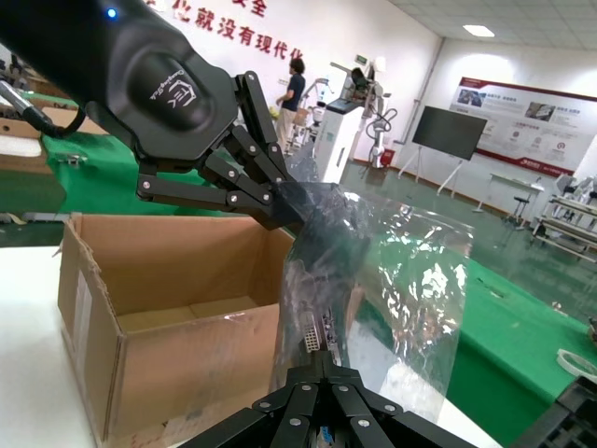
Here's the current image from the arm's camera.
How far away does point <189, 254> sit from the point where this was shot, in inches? 22.5 inches
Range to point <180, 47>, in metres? 0.219 metres
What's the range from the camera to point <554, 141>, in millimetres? 6317 millimetres
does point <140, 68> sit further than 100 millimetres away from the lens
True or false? true
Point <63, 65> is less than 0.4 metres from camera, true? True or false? true
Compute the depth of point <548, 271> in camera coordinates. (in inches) 178.9 inches
